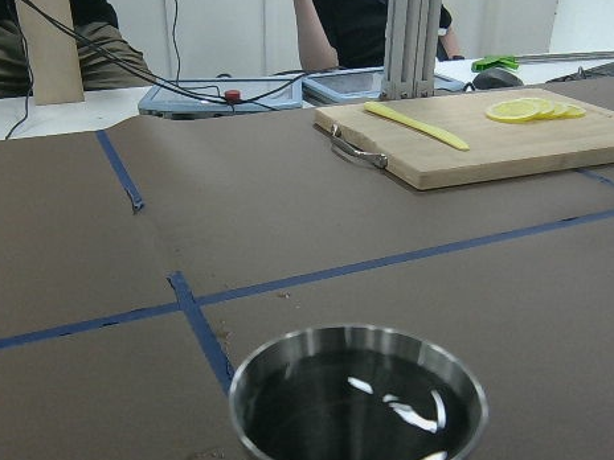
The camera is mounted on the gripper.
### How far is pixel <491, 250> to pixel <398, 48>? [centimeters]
42.0 cm.

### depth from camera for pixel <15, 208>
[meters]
0.503 m.

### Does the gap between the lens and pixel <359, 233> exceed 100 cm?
No.

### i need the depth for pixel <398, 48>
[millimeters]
784 mm.

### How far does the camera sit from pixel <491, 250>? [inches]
17.4 in.

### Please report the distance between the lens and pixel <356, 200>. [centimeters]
52.3 cm.

